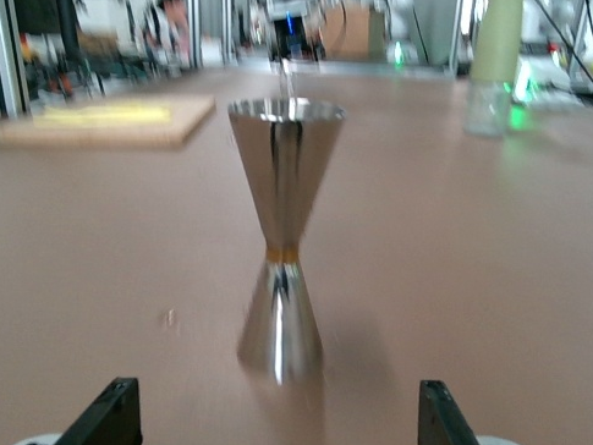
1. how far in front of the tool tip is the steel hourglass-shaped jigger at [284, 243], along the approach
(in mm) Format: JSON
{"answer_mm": 39}
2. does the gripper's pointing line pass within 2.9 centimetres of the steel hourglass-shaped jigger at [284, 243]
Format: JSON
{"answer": false}
